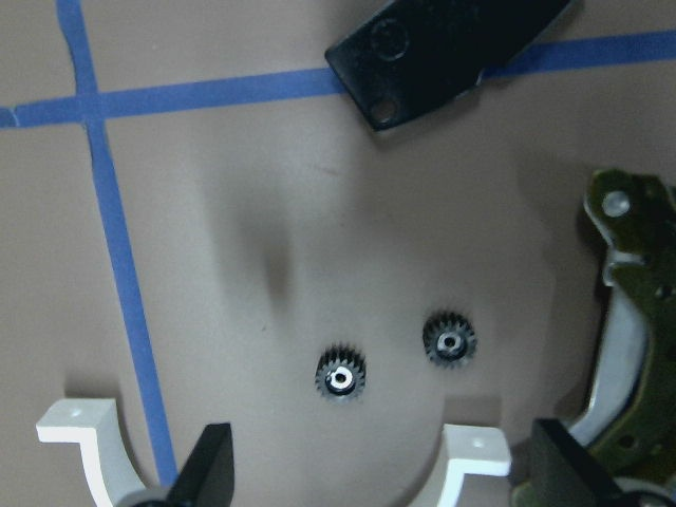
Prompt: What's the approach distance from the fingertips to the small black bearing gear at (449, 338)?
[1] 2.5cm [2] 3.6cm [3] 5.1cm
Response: 3

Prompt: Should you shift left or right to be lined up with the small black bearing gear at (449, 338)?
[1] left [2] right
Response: 2

